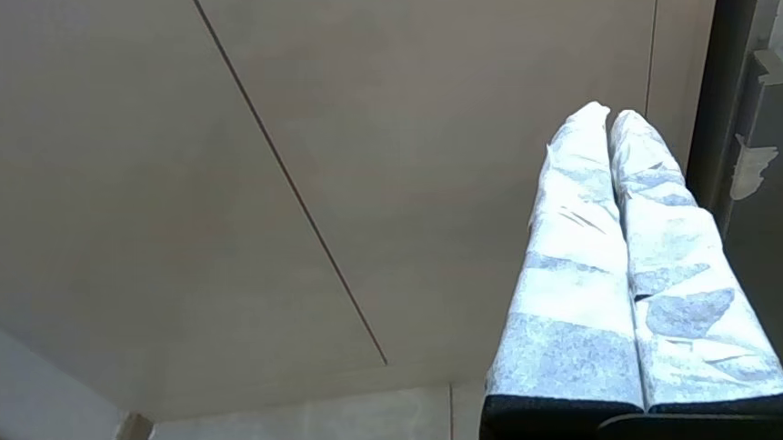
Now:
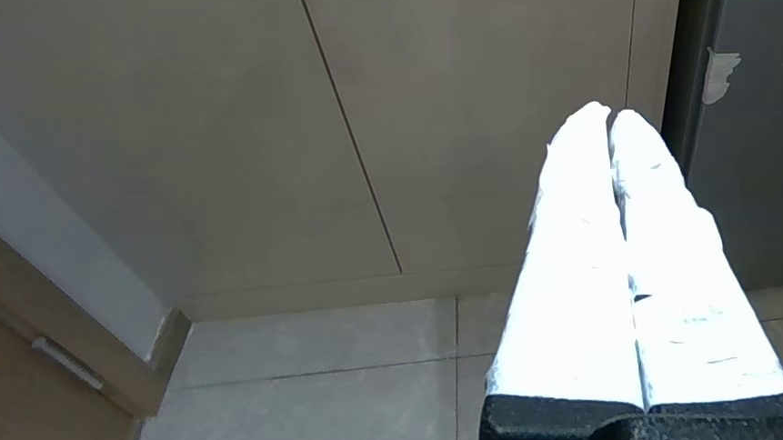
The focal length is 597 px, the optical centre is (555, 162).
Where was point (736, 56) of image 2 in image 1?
[772, 150]
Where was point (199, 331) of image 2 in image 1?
[162, 433]
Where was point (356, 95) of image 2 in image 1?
[320, 197]
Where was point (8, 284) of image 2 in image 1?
out of view
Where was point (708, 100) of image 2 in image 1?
[740, 195]
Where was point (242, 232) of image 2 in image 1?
[201, 336]
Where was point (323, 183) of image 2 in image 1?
[290, 285]
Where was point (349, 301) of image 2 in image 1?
[330, 393]
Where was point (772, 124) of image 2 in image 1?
out of view
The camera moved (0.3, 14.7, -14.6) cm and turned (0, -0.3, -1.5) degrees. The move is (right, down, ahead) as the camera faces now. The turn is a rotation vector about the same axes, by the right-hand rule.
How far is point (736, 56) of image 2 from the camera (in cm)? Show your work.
In image 1: (772, 150)
Lens distortion: small
With the camera's turn undone = (772, 150) rotated by (0, 0.3, 1.5) degrees = (776, 156)
Shift in y = 156 - 56 = 100 px
Pixels from centre = 156 - 162 = -6 px
Depth = (focal length * move down - pixels from centre * move ahead) / shift = (597 * 14.7 - (-6) * (-14.6)) / 100 = (8775.9 - 87.6) / 100 = 8688.3 / 100 = 86.9 cm
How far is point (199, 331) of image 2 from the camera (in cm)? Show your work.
In image 1: (162, 433)
Lens distortion: small
With the camera's turn undone = (162, 433) rotated by (0, 0.3, 1.5) degrees = (160, 422)
Shift in y = 422 - 331 = 91 px
Pixels from centre = 422 - 162 = 260 px
Depth = (focal length * move down - pixels from centre * move ahead) / shift = (597 * 14.7 - 260 * (-14.6)) / 91 = (8775.9 - (-3796)) / 91 = 12571.9 / 91 = 138.2 cm
